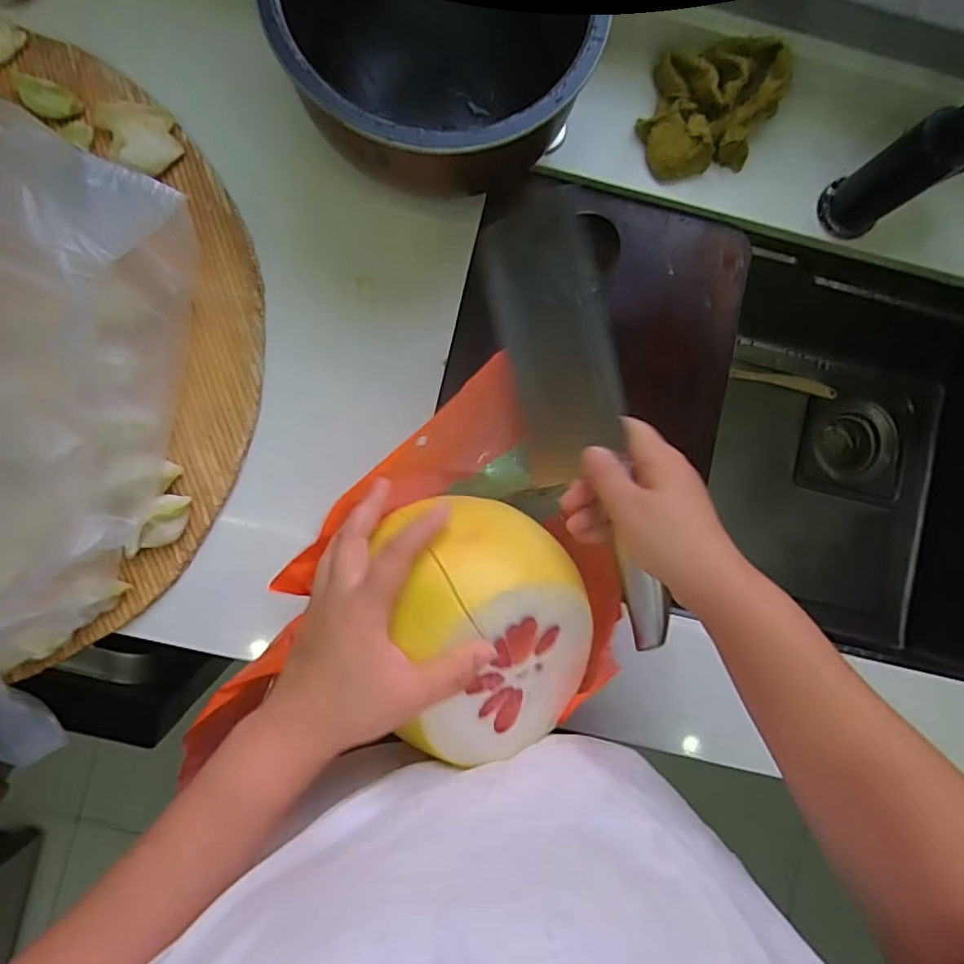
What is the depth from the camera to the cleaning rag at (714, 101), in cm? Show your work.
Opposite edges: (652, 77), (792, 77)
Actual size across the line of sight: about 11.9 cm
Size in the image = 792 - 652 = 140 px
Focal length: about 600 px
Distance = focal length * actual size / size in the image = 600 * 11.9 / 140 = 51.0 cm
